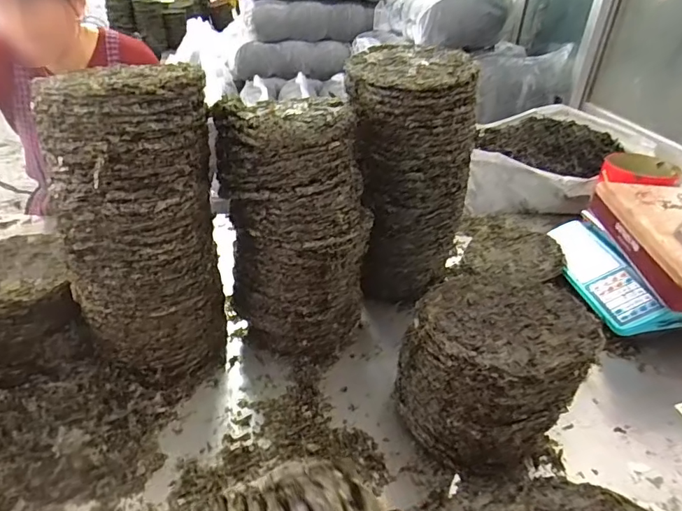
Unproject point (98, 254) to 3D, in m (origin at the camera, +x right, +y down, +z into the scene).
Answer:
(-0.305, -0.001, 0.587)

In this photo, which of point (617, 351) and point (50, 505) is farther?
point (617, 351)

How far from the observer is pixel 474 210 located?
1.45 metres

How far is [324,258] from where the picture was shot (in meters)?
0.67

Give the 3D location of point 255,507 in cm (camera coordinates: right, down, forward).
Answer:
(-6.5, 19.1, 35.9)

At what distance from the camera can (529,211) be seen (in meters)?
1.42

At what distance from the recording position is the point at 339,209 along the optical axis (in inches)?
25.88

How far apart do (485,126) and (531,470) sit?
1.34 m

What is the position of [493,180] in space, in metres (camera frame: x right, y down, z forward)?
(0.449, -0.223, 1.413)

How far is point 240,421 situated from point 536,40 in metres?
2.61

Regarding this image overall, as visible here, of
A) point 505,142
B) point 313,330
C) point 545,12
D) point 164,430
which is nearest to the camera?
point 164,430

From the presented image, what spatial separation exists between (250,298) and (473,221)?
2.696 feet

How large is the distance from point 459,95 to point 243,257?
403mm

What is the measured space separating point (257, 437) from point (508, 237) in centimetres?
77.8

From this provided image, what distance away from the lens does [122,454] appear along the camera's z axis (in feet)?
1.96

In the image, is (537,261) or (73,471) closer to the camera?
(73,471)

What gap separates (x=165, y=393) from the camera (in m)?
0.68

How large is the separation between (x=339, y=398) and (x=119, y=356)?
13.12 inches

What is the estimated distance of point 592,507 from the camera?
48.6 centimetres

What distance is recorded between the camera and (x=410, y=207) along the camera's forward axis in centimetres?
78.5

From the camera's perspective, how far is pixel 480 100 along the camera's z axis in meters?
2.03

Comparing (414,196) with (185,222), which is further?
(414,196)

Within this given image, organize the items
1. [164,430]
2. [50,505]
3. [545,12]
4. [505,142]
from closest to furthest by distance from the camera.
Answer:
[50,505]
[164,430]
[505,142]
[545,12]
